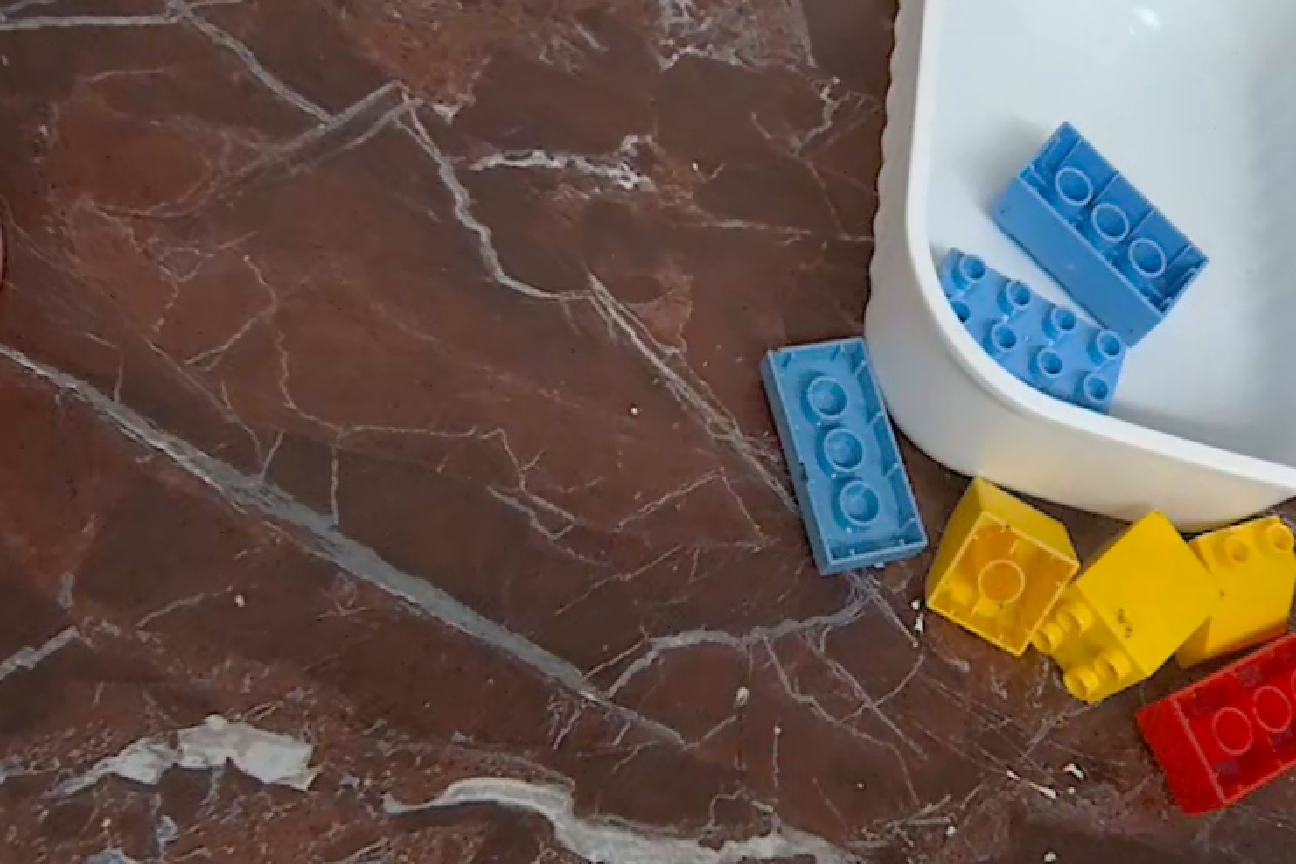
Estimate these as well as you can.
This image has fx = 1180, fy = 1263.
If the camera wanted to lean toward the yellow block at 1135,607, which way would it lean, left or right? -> Right
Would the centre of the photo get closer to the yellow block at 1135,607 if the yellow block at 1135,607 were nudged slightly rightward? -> No
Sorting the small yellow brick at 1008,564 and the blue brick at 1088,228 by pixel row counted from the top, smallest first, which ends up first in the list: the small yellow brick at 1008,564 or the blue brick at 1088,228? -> The blue brick
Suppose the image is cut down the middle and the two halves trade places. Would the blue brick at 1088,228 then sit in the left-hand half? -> Yes
